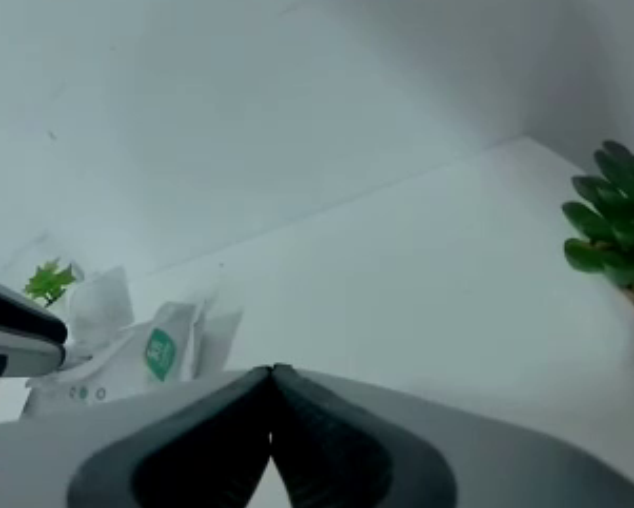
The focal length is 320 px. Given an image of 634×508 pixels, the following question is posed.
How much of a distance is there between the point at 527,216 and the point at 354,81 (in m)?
0.188

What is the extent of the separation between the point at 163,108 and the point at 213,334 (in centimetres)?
24.5

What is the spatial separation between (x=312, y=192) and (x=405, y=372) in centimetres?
22.6

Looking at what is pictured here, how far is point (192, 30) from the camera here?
0.251 m

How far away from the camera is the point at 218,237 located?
39.0 centimetres

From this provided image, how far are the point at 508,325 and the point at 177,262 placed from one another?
0.397 m

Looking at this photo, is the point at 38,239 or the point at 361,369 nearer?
the point at 361,369

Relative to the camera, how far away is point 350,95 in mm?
281

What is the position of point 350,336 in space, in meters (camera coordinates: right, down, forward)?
(0.021, 0.052, 0.201)

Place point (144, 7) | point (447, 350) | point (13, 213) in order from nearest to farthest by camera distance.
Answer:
point (447, 350)
point (144, 7)
point (13, 213)

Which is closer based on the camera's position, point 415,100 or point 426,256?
point 426,256

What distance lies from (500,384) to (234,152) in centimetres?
30.6

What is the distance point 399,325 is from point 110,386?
0.619ft

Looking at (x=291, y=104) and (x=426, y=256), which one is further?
(x=291, y=104)

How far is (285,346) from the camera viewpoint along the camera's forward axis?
8.54 inches

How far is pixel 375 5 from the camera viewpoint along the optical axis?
0.759 feet

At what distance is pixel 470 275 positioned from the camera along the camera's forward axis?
0.635 feet

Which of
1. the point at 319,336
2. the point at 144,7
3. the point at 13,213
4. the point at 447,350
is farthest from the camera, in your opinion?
the point at 13,213

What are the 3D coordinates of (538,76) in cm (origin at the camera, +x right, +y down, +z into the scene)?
(21.9, -16.1, 25.1)

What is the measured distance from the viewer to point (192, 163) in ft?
1.101

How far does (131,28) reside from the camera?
249 millimetres

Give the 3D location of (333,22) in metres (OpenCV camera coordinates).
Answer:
(0.020, -0.207, 0.243)

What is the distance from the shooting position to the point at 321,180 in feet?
1.097
